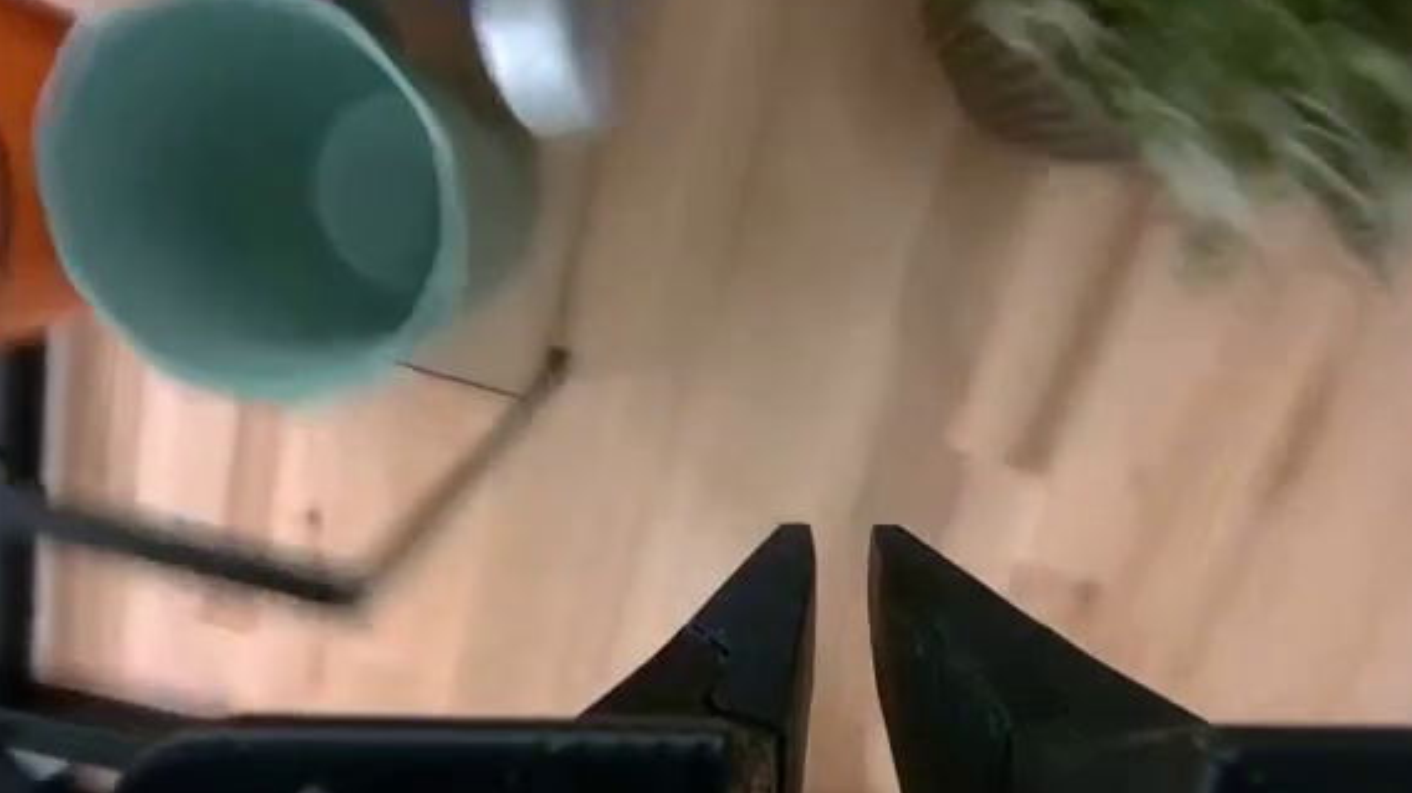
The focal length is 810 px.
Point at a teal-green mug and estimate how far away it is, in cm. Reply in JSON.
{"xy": [287, 200], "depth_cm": 23.1}
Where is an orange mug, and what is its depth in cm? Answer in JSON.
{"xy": [28, 299], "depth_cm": 17.4}
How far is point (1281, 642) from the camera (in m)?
0.360
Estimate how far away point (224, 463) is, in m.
0.332
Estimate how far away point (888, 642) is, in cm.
9.1
